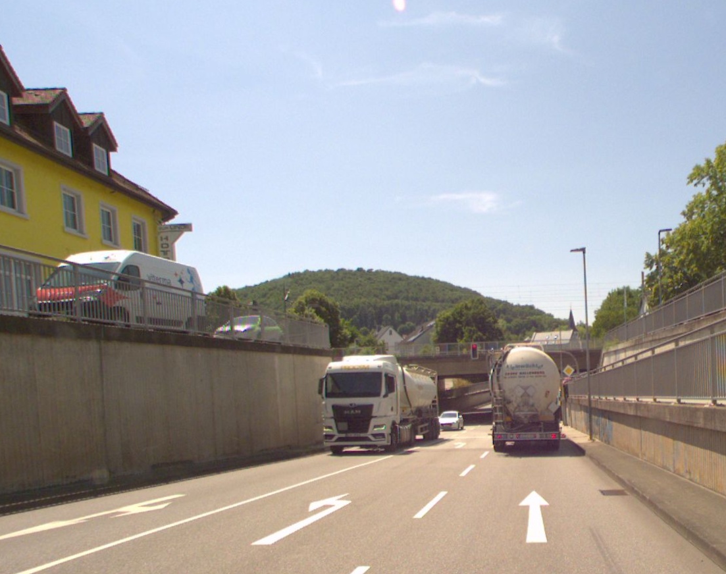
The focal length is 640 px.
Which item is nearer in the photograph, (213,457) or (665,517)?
(665,517)

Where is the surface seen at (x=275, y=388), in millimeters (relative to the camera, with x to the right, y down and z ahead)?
(-3123, 3868, 25749)

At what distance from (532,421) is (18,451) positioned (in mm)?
14137

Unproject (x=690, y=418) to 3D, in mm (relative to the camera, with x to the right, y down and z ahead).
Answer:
(5569, 2124, 9843)

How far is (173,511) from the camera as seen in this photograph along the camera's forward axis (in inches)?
433

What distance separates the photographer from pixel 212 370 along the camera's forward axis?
2128cm

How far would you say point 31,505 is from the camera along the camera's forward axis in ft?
40.1

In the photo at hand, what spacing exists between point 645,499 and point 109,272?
1345 centimetres

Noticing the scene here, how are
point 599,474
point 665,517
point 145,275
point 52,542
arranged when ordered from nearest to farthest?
point 665,517
point 52,542
point 599,474
point 145,275

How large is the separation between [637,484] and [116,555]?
7942 millimetres

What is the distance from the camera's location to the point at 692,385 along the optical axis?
1033 centimetres

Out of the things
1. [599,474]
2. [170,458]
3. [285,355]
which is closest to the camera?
[599,474]

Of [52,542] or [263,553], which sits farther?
[52,542]

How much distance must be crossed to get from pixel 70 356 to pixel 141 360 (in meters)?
2.47

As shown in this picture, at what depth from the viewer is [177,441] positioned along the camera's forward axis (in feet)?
62.0

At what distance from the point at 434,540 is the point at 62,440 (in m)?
10.2

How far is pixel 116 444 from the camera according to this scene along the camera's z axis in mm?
16421

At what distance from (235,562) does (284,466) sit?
43.9 ft

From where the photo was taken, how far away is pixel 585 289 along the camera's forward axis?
1030 inches

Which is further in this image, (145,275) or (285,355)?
(285,355)

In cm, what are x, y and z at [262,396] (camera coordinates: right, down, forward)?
(-344, 399, 2451)

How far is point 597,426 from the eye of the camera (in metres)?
26.0

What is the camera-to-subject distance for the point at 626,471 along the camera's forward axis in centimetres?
1240
